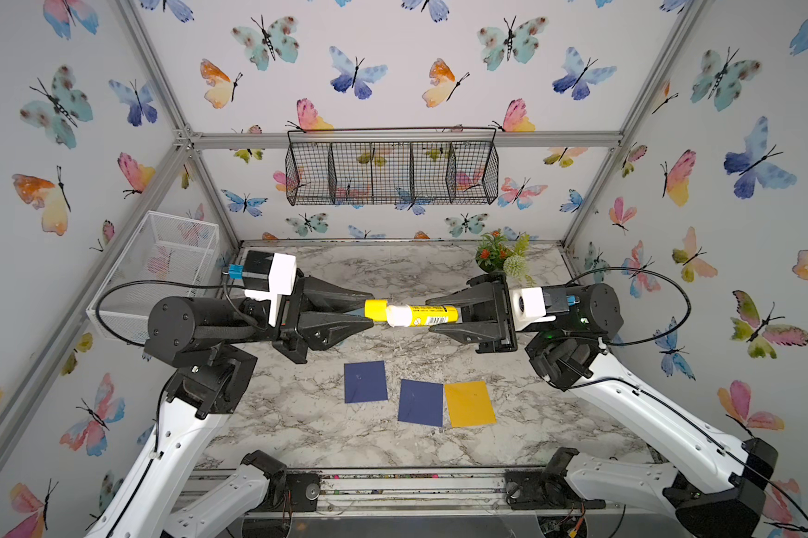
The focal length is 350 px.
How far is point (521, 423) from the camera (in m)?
0.852
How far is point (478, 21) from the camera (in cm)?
77.0
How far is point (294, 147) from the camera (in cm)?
95.2
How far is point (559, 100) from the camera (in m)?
0.897
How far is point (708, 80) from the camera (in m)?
0.722
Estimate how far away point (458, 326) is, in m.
0.411
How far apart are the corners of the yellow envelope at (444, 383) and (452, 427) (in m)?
0.109
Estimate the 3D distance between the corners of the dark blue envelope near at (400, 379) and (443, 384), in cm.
11.2
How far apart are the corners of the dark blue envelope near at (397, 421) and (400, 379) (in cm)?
10.7
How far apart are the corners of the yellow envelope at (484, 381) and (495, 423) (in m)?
0.104
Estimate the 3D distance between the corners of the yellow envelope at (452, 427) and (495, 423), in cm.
10.8
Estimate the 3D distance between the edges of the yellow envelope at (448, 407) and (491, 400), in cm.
11.3
